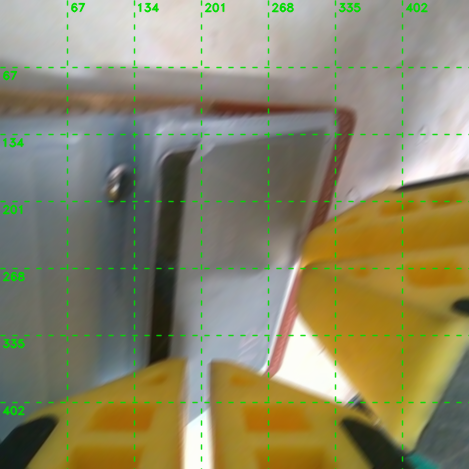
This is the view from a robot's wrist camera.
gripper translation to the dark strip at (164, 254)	Left by 7 millimeters, up by 34 millimeters, forward by 1 millimeter
